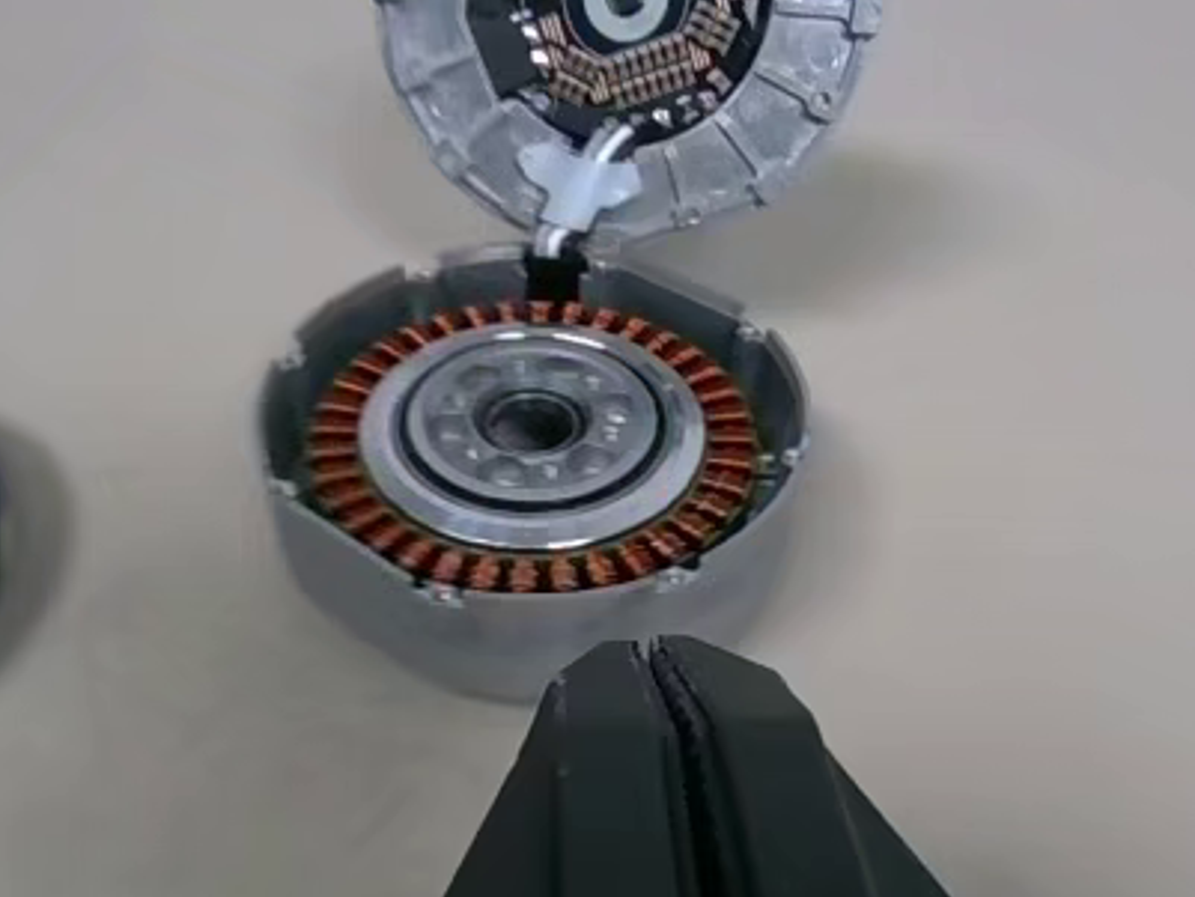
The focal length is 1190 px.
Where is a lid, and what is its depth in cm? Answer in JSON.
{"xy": [627, 22], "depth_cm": 21.7}
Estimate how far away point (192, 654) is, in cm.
19.6
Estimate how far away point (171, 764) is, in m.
0.181
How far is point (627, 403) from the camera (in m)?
0.205
